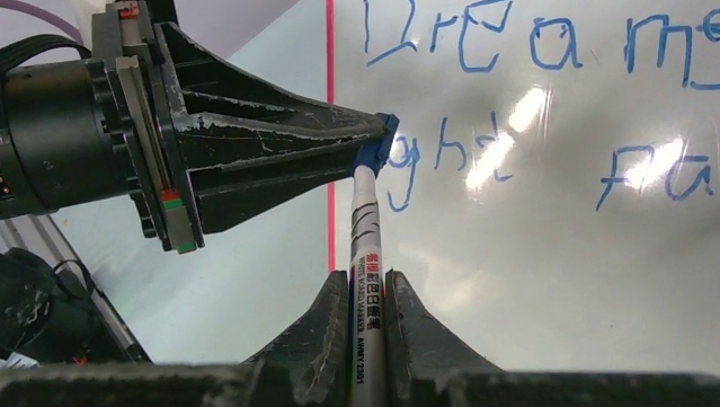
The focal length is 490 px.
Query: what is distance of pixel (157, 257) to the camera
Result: 0.559 m
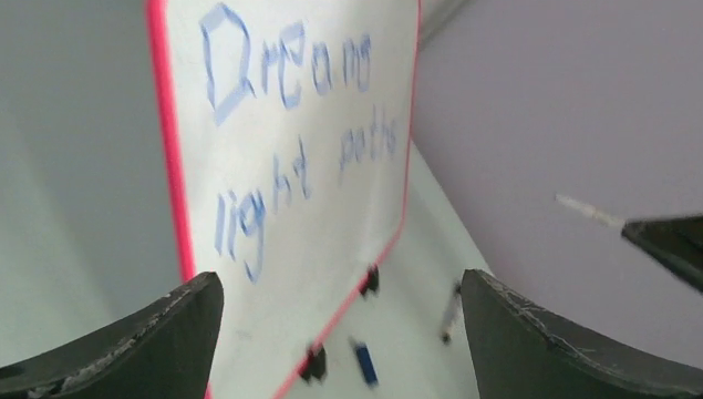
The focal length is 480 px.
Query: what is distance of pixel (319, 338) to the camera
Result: 0.417 m
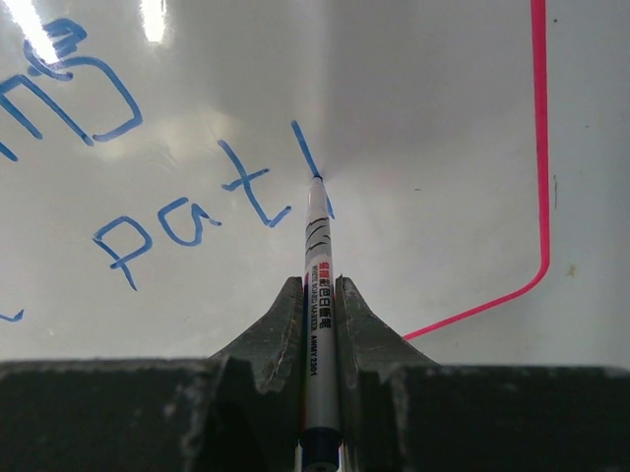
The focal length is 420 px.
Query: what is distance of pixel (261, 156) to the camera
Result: 0.186 m
